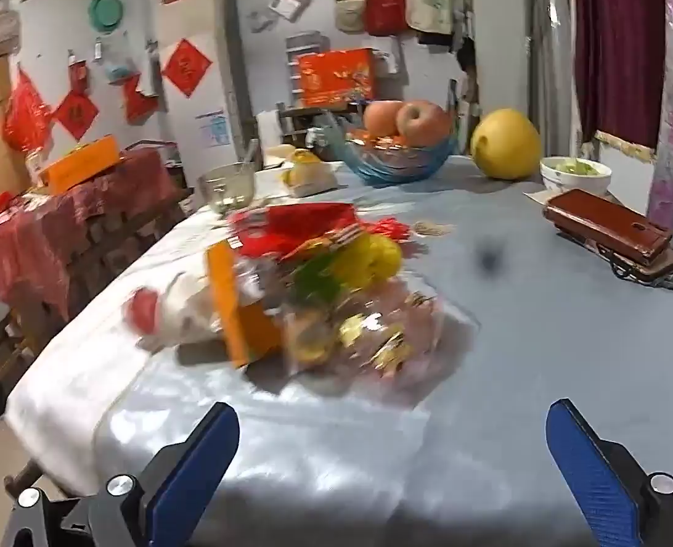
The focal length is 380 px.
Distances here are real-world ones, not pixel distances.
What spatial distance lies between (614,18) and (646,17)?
0.914ft

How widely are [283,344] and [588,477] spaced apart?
0.240 m

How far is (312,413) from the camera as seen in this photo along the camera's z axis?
0.804 feet

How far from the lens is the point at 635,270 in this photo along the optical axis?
0.301 metres

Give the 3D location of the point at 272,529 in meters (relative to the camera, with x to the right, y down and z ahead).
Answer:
(-0.043, 0.146, 0.182)

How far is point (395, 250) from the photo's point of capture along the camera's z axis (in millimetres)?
296

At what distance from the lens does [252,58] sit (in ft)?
8.031

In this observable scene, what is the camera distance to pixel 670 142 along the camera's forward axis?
0.459 meters

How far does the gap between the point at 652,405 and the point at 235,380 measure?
314mm

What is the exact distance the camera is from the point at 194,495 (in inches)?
3.08

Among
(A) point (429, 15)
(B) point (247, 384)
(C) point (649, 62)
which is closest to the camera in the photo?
(B) point (247, 384)

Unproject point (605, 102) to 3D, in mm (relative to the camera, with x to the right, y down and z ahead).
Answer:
(733, -509, 795)

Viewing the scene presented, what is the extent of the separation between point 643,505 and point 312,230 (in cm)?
26.0

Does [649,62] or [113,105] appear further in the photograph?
[113,105]

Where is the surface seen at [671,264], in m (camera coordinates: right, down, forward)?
(0.356, -0.017, 0.290)

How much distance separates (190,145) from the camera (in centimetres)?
258.6

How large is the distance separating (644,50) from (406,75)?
6.603ft

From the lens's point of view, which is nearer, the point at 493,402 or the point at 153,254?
the point at 493,402

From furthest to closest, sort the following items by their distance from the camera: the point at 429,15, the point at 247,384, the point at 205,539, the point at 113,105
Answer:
the point at 113,105 → the point at 429,15 → the point at 247,384 → the point at 205,539

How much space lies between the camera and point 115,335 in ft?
1.220

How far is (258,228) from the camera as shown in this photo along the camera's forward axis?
0.284 metres

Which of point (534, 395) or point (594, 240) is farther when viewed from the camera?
point (594, 240)

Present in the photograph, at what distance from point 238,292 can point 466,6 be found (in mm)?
2496
